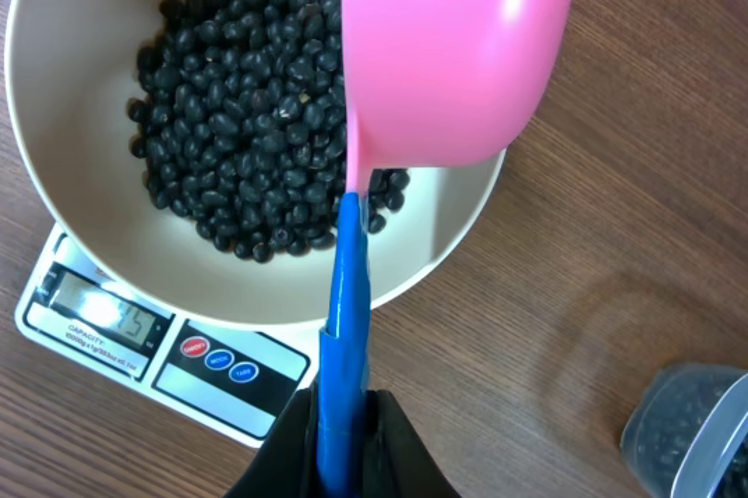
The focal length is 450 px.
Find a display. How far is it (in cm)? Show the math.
Position in the image: (95, 304)
Endpoints: (59, 287), (148, 332)
Apparent span = √((148 − 59)² + (332 − 287)²) = 100 px
Actual span ≈ 4.9 cm
Depth = focal length × actual span ÷ apparent span = 450 × 4.9 ÷ 100 = 22.1 cm
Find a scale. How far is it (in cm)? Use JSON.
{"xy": [226, 374], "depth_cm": 23.8}
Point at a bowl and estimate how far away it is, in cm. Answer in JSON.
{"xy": [77, 35], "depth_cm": 16.2}
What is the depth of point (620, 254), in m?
0.275
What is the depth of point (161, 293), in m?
0.155
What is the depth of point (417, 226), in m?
0.189
